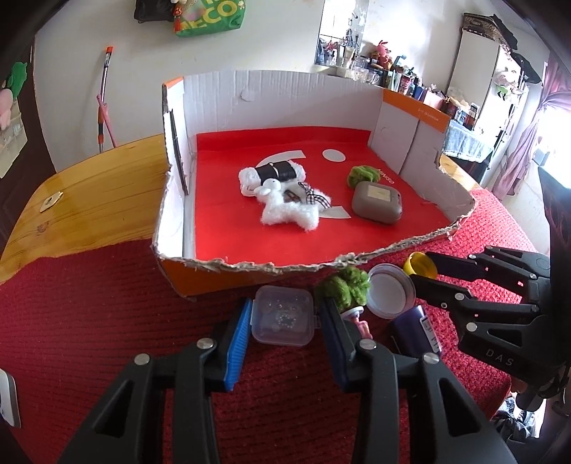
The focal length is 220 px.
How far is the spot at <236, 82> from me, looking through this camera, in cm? 20.0 cm
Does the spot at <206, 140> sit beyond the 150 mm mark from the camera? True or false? true
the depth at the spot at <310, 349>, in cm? 12.1 cm
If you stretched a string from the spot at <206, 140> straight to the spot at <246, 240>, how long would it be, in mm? 165 mm
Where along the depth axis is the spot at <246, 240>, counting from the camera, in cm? 16.2 cm
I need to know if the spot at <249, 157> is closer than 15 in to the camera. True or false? true
